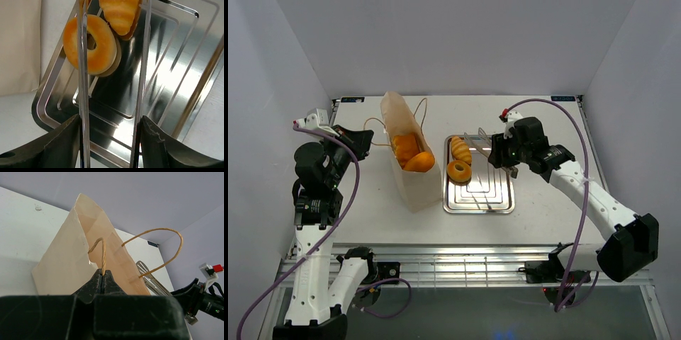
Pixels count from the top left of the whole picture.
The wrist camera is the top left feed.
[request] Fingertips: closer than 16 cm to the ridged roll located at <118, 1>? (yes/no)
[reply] No.
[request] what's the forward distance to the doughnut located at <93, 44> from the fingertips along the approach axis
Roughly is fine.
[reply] Estimated 18 cm.
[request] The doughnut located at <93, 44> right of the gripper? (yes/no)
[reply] No.
